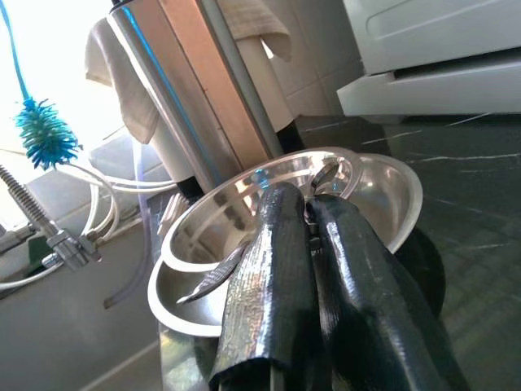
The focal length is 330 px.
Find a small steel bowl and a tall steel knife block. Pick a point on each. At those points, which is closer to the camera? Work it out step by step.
Small steel bowl: at (220, 221), depth ≈ 27.2 cm
Tall steel knife block: at (177, 42), depth ≈ 33.6 cm
Compare the depths: 27.2 < 33.6
Answer: small steel bowl
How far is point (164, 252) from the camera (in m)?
0.22
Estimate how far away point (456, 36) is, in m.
0.36
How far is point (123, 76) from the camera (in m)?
0.42
